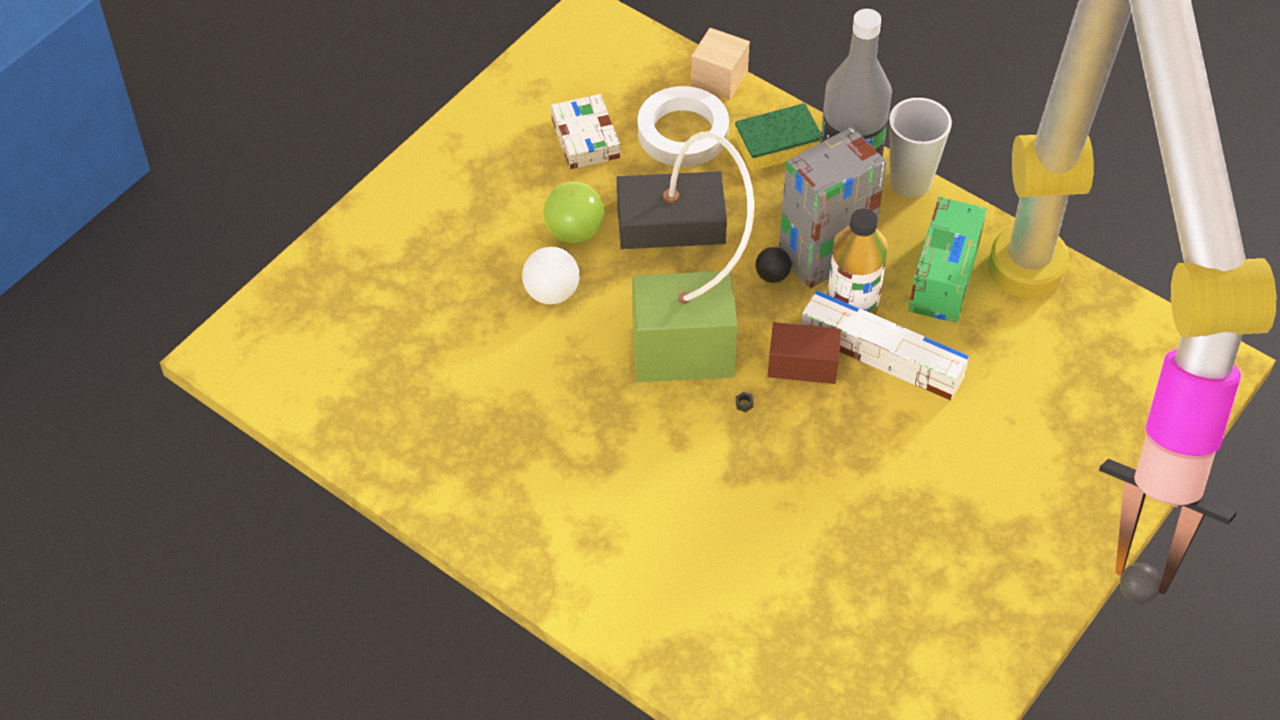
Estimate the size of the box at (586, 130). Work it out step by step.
Actual span ≈ 6.8 cm
Opposite edges: (560, 140), (611, 122)
Apparent span = √((611 - 560)² + (140 - 122)²) = 54 px
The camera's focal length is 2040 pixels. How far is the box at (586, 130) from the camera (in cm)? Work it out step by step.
Distance = focal length × actual span / apparent span = 2040 × 6.8 / 54 = 256.9 cm
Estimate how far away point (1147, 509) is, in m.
2.235
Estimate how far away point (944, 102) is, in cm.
365.4
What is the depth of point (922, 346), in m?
2.311
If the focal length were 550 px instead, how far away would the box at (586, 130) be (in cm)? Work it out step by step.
Distance = focal length × actual span / apparent span = 550 × 6.8 / 54 = 69.3 cm
